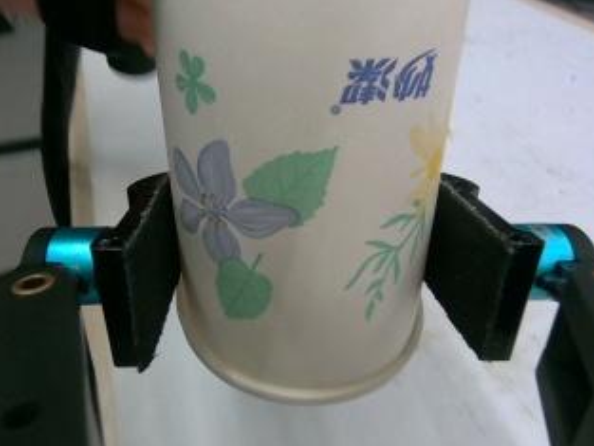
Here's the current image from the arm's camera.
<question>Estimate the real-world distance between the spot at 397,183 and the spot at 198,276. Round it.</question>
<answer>5 centimetres</answer>
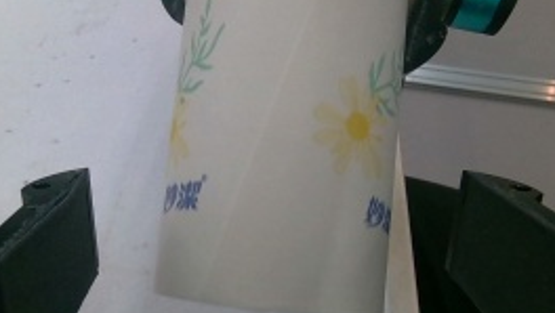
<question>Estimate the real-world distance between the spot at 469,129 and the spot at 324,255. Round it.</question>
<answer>107 centimetres</answer>
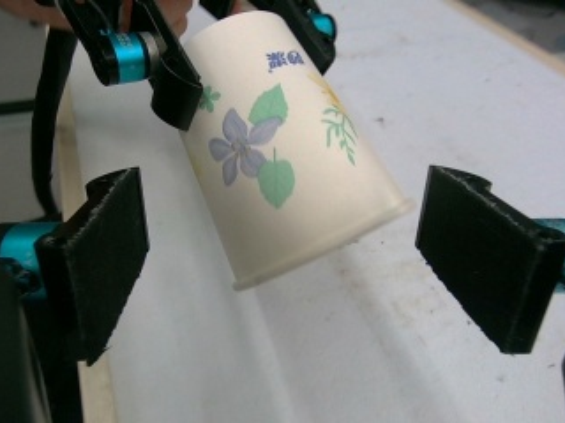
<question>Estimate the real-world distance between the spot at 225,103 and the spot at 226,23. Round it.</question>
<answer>3 centimetres</answer>
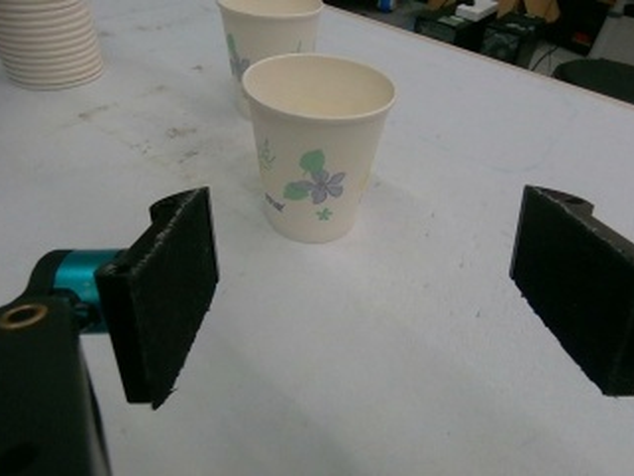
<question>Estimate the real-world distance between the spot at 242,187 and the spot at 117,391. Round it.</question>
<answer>14 centimetres</answer>
